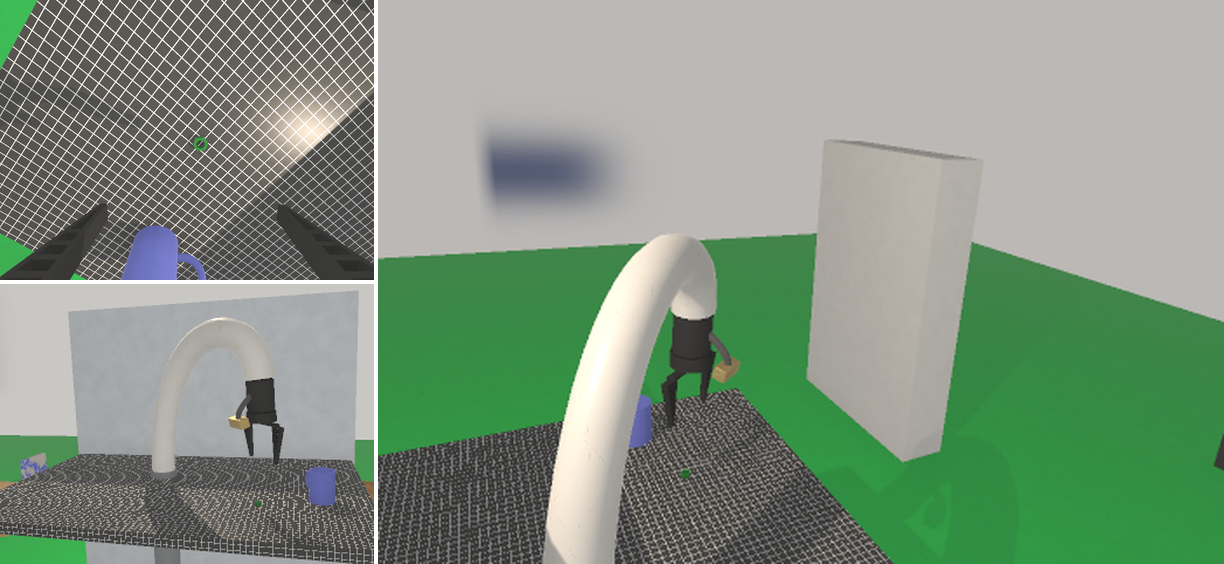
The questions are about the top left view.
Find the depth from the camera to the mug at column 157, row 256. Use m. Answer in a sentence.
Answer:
From where the picture was taken, the mug at column 157, row 256 is about 0.210 m away.
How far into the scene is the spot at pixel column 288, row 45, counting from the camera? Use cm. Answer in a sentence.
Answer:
In camera coordinates, the spot at pixel column 288, row 45 has a depth of 19.3 cm.
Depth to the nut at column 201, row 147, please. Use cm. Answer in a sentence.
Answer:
The nut at column 201, row 147 appears at a camera distance of 21.7 cm.
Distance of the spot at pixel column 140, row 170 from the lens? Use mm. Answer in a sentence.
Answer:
The distance from the camera to the spot at pixel column 140, row 170 is 231 mm.
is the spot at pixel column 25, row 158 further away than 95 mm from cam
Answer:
Yep
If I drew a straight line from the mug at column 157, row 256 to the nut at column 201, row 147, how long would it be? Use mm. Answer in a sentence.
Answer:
The straight-line distance between the mug at column 157, row 256 and the nut at column 201, row 147 is 139 mm.
